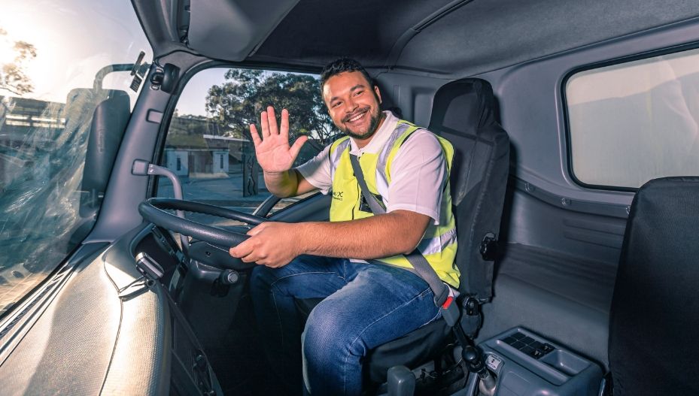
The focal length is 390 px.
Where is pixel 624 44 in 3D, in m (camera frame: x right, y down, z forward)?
(1.34, -0.75, 1.91)

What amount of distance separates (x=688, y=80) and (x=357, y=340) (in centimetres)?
187

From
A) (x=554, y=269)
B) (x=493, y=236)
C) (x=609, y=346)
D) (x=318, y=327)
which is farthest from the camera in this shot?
(x=554, y=269)

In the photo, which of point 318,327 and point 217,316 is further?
point 217,316

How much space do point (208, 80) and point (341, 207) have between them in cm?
106

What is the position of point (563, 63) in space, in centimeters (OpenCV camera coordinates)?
(119, -75, 218)

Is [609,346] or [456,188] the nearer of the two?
[609,346]

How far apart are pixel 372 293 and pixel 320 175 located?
873 millimetres

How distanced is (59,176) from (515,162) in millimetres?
2380

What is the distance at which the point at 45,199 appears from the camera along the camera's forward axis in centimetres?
132

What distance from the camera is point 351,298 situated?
1.38m

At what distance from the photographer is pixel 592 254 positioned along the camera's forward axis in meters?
2.13

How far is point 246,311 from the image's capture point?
2.21 m

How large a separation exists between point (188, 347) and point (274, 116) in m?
0.95

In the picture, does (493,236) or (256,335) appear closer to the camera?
(493,236)

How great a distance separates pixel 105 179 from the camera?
6.28ft

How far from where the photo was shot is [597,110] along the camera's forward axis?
213cm

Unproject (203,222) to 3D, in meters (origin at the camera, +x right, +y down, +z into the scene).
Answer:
(-0.48, 0.08, 1.28)

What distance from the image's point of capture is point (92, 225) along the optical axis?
6.04 ft

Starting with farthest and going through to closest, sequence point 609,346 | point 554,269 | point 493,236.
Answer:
point 554,269, point 493,236, point 609,346

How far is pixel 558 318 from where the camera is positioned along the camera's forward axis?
1.57 metres

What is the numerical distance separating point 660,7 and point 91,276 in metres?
2.45

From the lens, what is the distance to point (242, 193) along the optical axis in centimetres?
217
